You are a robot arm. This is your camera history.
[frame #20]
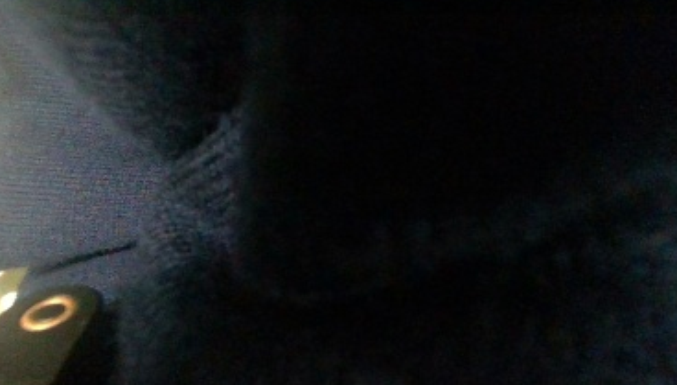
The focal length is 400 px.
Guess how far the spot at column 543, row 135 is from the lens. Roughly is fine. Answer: 53 mm
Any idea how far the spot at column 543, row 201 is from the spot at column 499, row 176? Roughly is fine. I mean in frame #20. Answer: 7 mm
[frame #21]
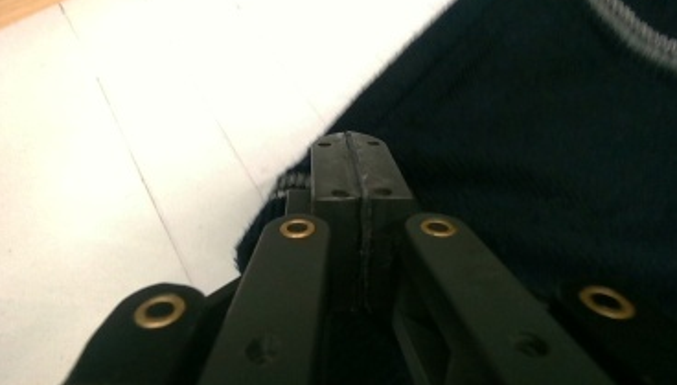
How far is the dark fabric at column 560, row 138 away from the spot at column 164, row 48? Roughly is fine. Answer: 146 mm
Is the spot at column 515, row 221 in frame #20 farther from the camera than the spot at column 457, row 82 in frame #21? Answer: No
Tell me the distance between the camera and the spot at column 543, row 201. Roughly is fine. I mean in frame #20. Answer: 55 mm
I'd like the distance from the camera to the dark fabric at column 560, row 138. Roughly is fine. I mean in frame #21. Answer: 129 mm
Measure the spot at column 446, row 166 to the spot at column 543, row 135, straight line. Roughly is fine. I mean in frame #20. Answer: 13 mm
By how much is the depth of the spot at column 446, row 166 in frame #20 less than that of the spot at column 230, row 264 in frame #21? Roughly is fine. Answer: 63 mm
